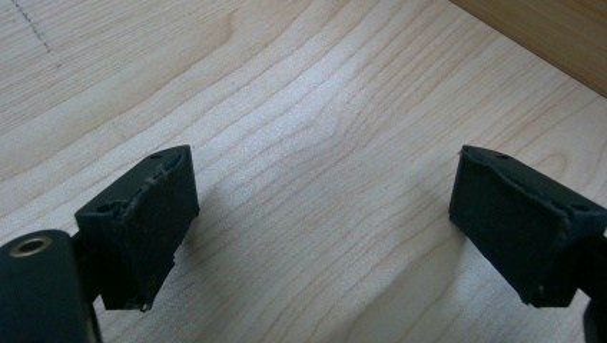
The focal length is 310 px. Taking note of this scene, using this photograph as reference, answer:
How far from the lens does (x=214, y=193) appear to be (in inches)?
3.99

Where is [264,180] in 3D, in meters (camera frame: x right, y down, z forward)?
(-0.013, 0.003, 0.103)

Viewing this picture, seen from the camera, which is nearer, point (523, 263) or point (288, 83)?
point (523, 263)

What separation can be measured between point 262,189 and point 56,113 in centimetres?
8.3

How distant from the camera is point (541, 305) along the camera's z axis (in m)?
0.063

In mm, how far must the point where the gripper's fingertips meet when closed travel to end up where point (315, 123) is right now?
20

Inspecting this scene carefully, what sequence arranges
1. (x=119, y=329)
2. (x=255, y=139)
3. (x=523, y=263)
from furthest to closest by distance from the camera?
1. (x=255, y=139)
2. (x=119, y=329)
3. (x=523, y=263)

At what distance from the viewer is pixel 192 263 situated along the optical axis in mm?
93

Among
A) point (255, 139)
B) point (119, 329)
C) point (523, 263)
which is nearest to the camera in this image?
point (523, 263)

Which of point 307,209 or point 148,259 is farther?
point 307,209

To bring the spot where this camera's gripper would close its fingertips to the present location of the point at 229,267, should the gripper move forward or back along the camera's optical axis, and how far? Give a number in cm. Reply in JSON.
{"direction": "back", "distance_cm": 1.9}

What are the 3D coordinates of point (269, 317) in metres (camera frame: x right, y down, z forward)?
(-0.009, 0.041, 0.087)

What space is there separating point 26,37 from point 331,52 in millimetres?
126

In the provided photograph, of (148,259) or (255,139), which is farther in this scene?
(255,139)

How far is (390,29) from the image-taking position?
0.432ft

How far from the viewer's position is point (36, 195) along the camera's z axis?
0.100 m

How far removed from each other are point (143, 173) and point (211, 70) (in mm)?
63

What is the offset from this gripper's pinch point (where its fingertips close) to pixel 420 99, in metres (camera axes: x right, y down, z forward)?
(0.034, -0.029, 0.006)

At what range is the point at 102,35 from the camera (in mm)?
129

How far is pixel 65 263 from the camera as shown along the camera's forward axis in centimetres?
5.4

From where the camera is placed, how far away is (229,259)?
9.3 centimetres

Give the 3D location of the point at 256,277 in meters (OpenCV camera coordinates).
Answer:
(-0.014, 0.031, 0.091)

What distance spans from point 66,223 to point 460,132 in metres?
0.135

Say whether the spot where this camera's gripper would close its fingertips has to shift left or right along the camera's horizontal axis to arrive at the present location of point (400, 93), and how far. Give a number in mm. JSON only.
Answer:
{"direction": "right", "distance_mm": 27}

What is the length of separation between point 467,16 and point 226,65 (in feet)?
0.349

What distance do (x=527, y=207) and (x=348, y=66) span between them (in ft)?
0.272

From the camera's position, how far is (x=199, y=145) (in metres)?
0.109
